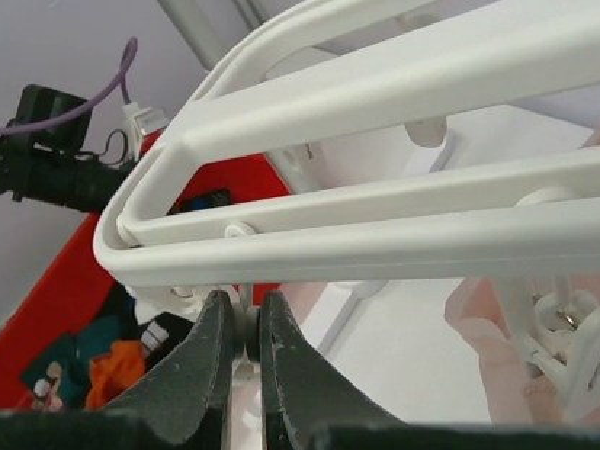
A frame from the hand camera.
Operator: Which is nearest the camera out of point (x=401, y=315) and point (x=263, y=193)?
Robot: Point (x=401, y=315)
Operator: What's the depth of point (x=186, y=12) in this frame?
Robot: Around 337 mm
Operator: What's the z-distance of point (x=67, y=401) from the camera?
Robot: Around 581 mm
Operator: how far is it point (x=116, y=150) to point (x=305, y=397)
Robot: Around 873 mm
